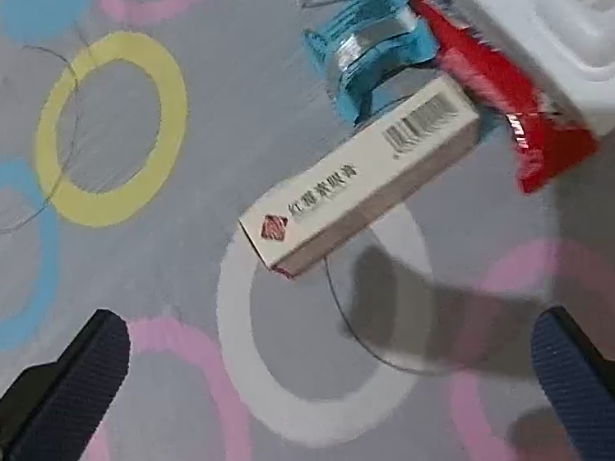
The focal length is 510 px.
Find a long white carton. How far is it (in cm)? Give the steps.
Position in the image: (362, 186)
Endpoints: (256, 253), (469, 99)
Size in pixels = √((469 - 256)² + (253 - 99)²) = 263 px
True size ≈ 10.1 cm
Depth = focal length · true size / size in pixels = 510 · 10.1 / 263 = 19.6 cm
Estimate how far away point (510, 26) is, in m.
0.228
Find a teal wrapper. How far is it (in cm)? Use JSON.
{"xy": [375, 47], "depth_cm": 21.0}
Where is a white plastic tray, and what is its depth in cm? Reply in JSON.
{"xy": [601, 2], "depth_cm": 19.6}
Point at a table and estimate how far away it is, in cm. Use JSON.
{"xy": [21, 129], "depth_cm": 26.0}
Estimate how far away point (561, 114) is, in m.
0.187
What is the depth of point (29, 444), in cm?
6.6
